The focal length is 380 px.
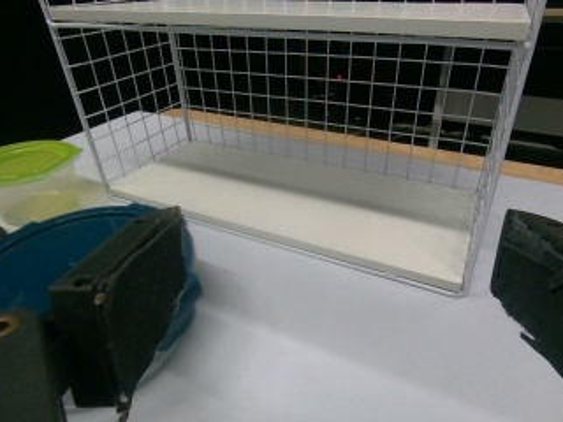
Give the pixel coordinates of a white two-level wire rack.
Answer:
(307,113)

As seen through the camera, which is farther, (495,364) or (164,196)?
(164,196)

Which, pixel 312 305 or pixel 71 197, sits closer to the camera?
pixel 312 305

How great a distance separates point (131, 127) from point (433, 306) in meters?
0.572

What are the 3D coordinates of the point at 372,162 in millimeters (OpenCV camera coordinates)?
(120, -64, 499)

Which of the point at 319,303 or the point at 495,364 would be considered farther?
the point at 319,303

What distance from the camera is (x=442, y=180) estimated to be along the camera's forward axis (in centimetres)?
44.5

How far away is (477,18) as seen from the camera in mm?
211

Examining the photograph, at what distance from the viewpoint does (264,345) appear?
0.271m

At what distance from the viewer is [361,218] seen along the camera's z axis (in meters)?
0.374

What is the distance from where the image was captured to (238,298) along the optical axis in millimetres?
311

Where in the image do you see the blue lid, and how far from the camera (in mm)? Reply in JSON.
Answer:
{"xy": [14, 264], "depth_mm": 266}

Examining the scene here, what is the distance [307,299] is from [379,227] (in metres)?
0.107

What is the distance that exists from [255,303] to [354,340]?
0.270ft

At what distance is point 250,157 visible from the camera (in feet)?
1.670

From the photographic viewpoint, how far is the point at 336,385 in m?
0.240

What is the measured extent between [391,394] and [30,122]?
1187 mm

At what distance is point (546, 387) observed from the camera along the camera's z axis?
0.230 m

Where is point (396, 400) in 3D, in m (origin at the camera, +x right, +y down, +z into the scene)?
(0.071, 0.116, 0.230)
